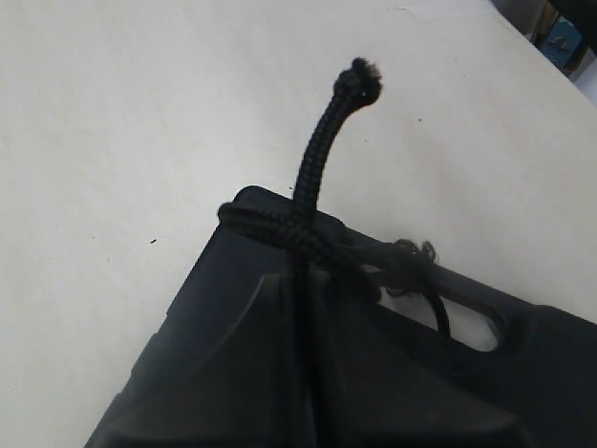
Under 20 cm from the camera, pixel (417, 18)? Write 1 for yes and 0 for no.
0
